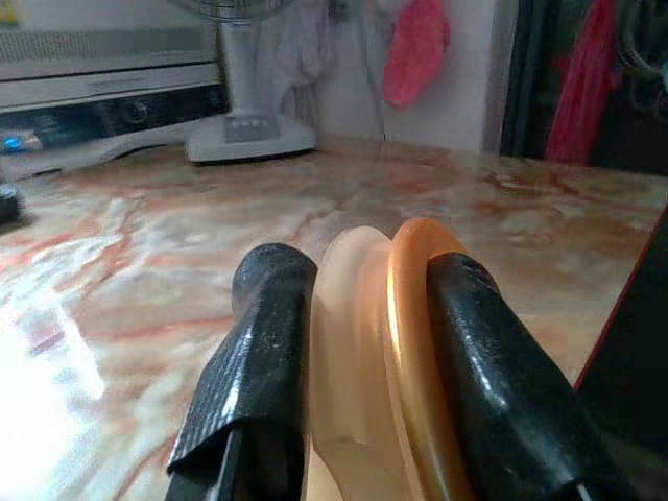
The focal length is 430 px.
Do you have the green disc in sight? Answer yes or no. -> No.
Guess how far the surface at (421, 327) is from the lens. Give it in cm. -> Depth: 7.4 centimetres.
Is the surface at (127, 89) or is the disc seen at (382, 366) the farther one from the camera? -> Looks like the surface at (127, 89).
